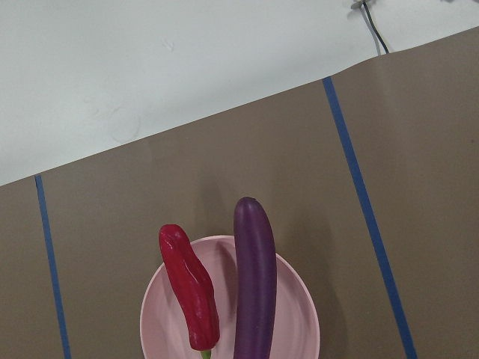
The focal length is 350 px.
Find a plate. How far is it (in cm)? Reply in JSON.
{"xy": [163, 330], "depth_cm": 41.0}
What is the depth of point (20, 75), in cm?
63.1
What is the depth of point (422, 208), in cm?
36.4
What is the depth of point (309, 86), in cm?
40.4
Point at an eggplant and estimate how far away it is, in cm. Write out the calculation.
Pixel: (253, 232)
Opposite edges: (238, 278), (276, 278)
Apparent span = 276 − 238 = 38 px
Physical span ≈ 3.8 cm
Depth = focal length × physical span ÷ apparent span = 350 × 3.8 ÷ 38 = 35.0 cm
